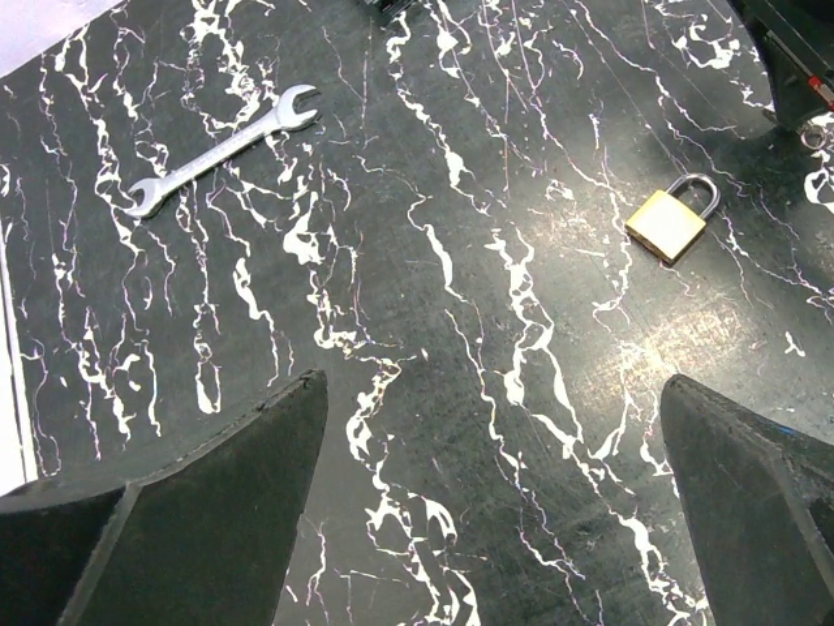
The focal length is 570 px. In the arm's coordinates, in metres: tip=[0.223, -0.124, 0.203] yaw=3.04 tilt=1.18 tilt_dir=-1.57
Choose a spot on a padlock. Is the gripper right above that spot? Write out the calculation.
Padlock: at (666, 224)
Going straight down, the gripper lands at: (574, 440)
Error right in the image ≈ 0.061 m
Error up in the image ≈ 0.123 m
Image right, in the arm's axes = (cos(yaw), sin(yaw)) = (cos(3.04), sin(3.04)) = (-0.995, 0.101)
Image up, in the arm's axes = (-sin(yaw), cos(yaw)) = (-0.101, -0.995)
Move = error right · image right + error up · image up = 0.061 · (-0.995, 0.101) + 0.123 · (-0.101, -0.995) = (-0.073, -0.116) m
New position = tip + move = (0.223, -0.124) + (-0.073, -0.116) = (0.150, -0.240) m
Length of the move = √((-0.073)² + (-0.116)²) = 0.137 m
Lined up (within 0.02 m)? 0.137 ≥ 0.02, so no
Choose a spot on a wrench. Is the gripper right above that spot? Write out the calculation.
Wrench: at (282, 118)
Going straight down, the gripper lands at: (574, 440)
Error right in the image ≈ -0.219 m
Error up in the image ≈ 0.251 m
Image right, in the arm's axes = (cos(yaw), sin(yaw)) = (cos(3.04), sin(3.04)) = (-0.995, 0.101)
Image up, in the arm's axes = (-sin(yaw), cos(yaw)) = (-0.101, -0.995)
Move = error right · image right + error up · image up = -0.219 · (-0.995, 0.101) + 0.251 · (-0.101, -0.995) = (0.193, -0.272) m
New position = tip + move = (0.223, -0.124) + (0.193, -0.272) = (0.416, -0.396) m
Length of the move = √(0.193² + (-0.272)²) = 0.334 m
Lined up (within 0.02 m)? 0.334 ≥ 0.02, so no
